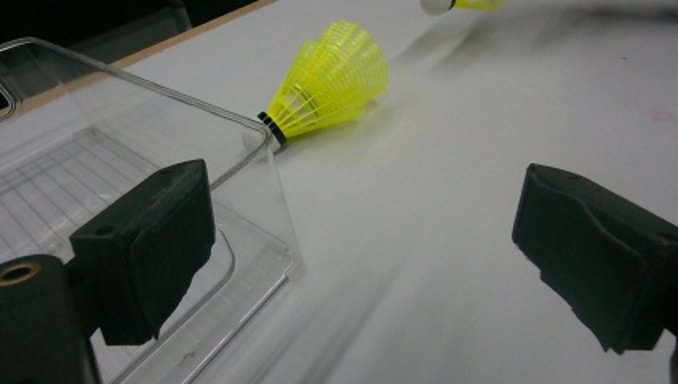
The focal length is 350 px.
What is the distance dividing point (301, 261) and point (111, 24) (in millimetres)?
1745

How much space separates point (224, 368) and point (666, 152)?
0.892 feet

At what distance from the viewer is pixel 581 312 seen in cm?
7.2

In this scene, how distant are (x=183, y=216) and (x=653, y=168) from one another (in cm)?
25.1

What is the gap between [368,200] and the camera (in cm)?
20.6

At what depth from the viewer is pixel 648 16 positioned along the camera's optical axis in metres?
0.36

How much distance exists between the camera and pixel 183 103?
0.492 feet

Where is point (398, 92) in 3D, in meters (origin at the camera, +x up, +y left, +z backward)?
(0.085, -0.051, -0.295)

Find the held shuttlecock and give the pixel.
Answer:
[464,5]

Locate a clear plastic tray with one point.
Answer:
[160, 92]

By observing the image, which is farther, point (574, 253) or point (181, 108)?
point (181, 108)

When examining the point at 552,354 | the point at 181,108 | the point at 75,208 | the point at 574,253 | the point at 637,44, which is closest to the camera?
the point at 574,253

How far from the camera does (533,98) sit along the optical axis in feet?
0.88

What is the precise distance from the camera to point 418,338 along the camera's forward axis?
5.68 inches

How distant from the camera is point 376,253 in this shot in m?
0.18

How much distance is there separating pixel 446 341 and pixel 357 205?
88 mm

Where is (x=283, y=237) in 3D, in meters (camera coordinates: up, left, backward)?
(-0.020, 0.024, -0.154)

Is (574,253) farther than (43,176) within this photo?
No

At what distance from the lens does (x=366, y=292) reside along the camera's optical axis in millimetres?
163
